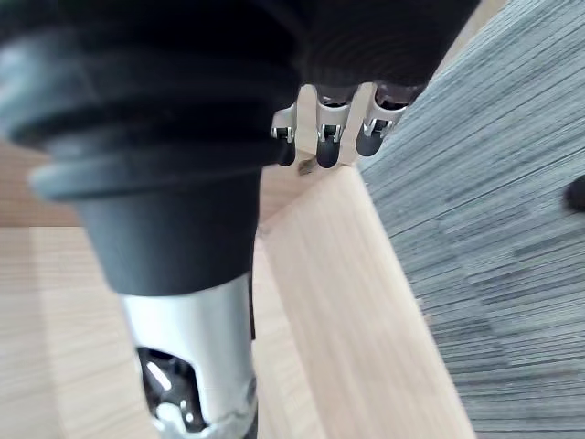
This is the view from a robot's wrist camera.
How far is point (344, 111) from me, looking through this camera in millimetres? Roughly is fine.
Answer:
156
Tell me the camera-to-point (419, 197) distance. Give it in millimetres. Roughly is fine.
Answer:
623
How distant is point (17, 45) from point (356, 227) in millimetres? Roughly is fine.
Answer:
657
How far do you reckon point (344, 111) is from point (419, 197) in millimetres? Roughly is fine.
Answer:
539
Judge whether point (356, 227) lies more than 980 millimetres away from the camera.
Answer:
No.
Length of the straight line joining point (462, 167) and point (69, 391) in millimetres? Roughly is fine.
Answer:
821
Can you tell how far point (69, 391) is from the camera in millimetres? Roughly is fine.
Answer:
437
